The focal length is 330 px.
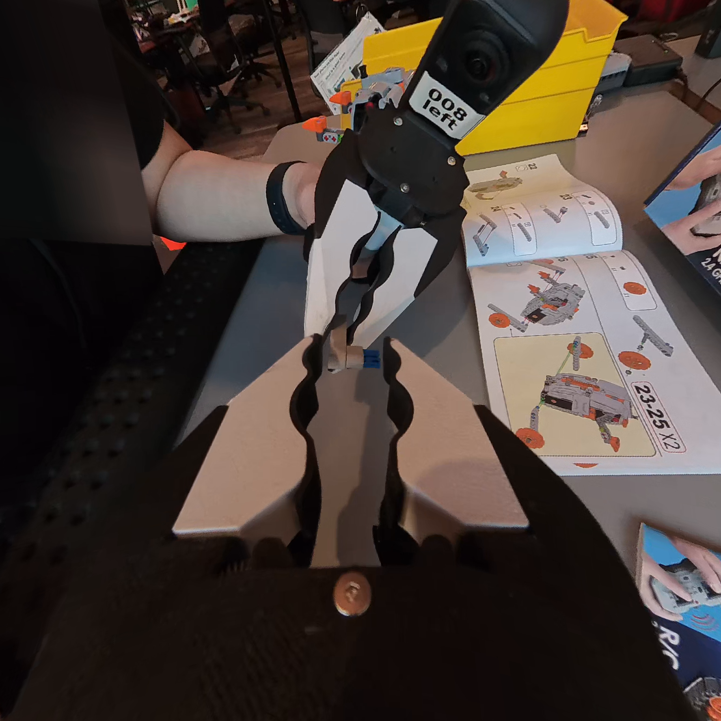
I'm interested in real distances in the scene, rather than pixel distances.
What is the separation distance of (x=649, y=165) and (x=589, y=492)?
1.181 ft

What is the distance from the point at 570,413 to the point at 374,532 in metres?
0.139

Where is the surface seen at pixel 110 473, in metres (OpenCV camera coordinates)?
(-0.168, 0.076, 0.218)

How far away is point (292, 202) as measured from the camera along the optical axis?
0.946ft

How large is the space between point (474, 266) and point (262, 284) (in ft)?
0.697

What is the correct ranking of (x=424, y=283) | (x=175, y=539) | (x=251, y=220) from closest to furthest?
(x=175, y=539)
(x=424, y=283)
(x=251, y=220)

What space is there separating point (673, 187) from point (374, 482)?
1.006 feet

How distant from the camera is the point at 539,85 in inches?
14.13

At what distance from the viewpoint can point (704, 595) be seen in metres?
0.140

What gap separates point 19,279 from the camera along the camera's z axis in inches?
8.80

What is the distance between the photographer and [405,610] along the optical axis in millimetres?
48

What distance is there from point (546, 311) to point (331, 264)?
171mm

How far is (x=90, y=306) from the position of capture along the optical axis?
27.7 centimetres

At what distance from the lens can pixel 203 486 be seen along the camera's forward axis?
70 mm

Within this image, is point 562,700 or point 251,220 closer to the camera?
point 562,700

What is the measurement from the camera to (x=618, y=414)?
0.196m

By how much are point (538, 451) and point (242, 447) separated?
0.178 metres

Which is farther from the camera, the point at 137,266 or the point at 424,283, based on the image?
the point at 137,266

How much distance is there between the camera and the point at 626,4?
8.894 feet

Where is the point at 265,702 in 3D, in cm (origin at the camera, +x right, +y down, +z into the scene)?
(-1.2, 4.2, 3.9)

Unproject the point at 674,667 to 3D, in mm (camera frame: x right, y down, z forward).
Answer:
(127, 124, 130)

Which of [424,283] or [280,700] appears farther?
[424,283]

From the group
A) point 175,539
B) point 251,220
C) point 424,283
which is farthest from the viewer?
point 251,220
